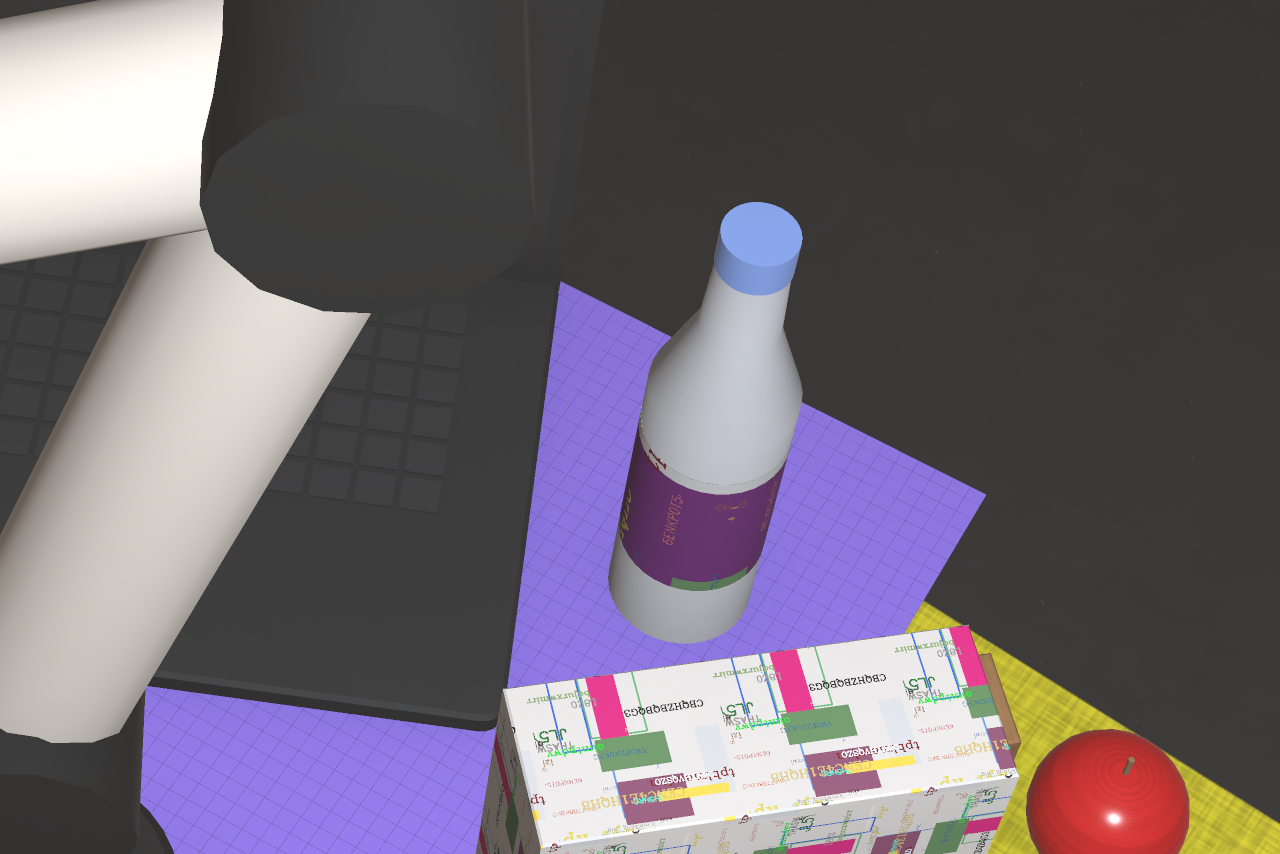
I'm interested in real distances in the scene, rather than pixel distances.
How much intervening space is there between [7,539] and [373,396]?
382 millimetres

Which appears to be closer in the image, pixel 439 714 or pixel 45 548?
pixel 45 548

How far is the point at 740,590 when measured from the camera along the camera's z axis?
1.33 meters

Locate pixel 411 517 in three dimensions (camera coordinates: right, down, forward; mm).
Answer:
(-95, 38, 1353)

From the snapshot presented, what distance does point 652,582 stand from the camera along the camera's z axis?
131.8 centimetres

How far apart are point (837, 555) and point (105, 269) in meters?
0.34

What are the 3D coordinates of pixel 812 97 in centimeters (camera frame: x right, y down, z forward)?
(12.7, -24.2, 239.8)

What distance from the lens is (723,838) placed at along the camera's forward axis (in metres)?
1.07

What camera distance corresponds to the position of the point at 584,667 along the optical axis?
133.5cm

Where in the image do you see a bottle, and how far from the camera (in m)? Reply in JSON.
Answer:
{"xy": [712, 441], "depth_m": 1.234}

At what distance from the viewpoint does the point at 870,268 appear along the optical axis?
90.89 inches

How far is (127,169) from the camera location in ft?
2.76

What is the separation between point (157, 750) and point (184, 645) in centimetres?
4.4

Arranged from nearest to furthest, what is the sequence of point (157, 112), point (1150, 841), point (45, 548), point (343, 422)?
point (157, 112) < point (45, 548) < point (1150, 841) < point (343, 422)

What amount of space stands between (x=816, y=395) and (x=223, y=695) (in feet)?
3.23

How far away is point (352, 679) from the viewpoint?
1.30 metres

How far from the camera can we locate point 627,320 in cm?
144.3

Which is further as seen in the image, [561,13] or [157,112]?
[561,13]
